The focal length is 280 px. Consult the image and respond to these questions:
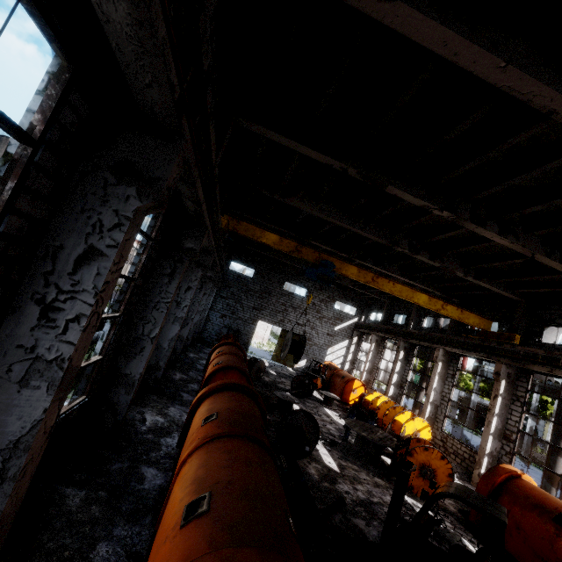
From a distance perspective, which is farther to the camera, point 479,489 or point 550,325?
point 550,325

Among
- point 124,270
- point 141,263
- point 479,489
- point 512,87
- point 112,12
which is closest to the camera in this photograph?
point 112,12

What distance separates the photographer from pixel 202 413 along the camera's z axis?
751cm

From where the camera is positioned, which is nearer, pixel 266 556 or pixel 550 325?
pixel 266 556

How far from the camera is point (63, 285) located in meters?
3.35

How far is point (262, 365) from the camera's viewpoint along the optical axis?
65.9ft

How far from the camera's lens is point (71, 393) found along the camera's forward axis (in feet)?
34.0

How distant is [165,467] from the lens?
7.48 metres

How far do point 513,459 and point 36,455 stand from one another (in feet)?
62.5

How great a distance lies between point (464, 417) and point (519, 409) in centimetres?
3053

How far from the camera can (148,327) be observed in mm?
7758

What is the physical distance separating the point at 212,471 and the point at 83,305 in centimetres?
329

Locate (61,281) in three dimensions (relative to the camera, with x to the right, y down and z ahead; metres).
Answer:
(-2.61, 0.01, 3.35)

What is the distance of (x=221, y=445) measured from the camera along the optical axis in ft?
17.5

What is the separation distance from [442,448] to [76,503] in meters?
19.7

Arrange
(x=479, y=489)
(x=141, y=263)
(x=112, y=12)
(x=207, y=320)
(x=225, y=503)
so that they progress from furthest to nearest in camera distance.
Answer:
(x=207, y=320) → (x=479, y=489) → (x=141, y=263) → (x=225, y=503) → (x=112, y=12)

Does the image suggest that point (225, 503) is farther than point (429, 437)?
No

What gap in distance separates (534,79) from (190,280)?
11.7m

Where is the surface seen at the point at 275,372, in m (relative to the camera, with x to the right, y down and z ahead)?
(-0.52, 8.44, 25.84)

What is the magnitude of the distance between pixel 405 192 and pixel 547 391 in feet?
150

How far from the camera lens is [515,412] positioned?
47.5ft

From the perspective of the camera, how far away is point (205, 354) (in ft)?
75.9

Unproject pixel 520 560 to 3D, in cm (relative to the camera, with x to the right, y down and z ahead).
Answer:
(742, 867, 871)
